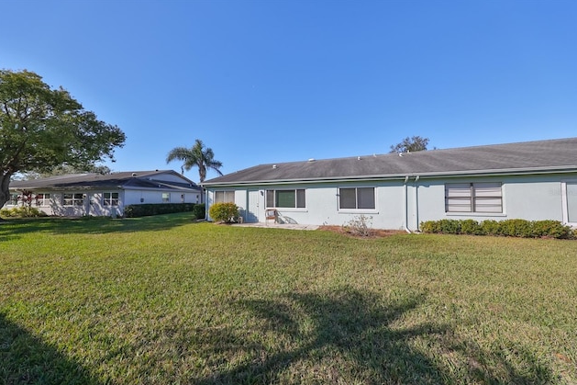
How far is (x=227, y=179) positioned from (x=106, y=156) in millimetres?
11436

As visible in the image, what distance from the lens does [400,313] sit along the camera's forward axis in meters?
3.26

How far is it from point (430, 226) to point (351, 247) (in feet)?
15.8

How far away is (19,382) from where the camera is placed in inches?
81.2

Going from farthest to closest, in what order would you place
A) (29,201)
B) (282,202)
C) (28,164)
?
(29,201), (28,164), (282,202)

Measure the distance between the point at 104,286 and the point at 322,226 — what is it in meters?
9.26

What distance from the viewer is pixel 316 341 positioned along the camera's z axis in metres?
2.67

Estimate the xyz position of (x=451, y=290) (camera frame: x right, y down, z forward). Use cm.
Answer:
(288, 173, 402)

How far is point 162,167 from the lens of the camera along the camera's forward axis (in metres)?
28.7

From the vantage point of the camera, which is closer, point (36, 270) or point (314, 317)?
point (314, 317)

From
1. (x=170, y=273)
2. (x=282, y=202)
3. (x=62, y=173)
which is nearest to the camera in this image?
(x=170, y=273)

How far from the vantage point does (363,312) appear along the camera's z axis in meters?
3.29

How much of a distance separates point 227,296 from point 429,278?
3927 mm

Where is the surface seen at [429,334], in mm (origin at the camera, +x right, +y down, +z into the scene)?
(1727, 1728, 2789)

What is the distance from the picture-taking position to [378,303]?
11.7 ft

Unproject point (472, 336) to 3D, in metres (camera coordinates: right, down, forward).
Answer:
(2.20, 1.72, 2.73)

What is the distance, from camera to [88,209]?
2053 centimetres

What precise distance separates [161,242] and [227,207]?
17.6 feet

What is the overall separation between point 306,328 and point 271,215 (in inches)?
414

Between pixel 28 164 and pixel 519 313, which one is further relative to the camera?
pixel 28 164

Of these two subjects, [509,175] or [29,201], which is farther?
[29,201]

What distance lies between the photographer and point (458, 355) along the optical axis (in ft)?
7.95

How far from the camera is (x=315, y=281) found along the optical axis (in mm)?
4476
